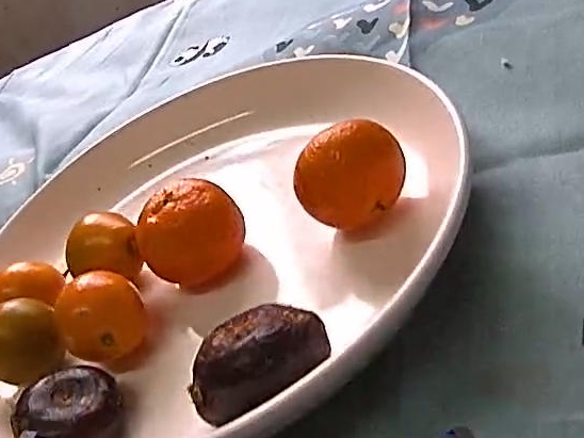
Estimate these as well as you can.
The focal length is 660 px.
In the real world, how wide is the big orange-yellow fruit at column 351, row 171 (meters)? A rough figure will do. Just the number.
Answer: 0.04
Which is closer: the big orange-yellow fruit at column 351, row 171, the white oval plate at column 238, row 132?
Answer: big orange-yellow fruit
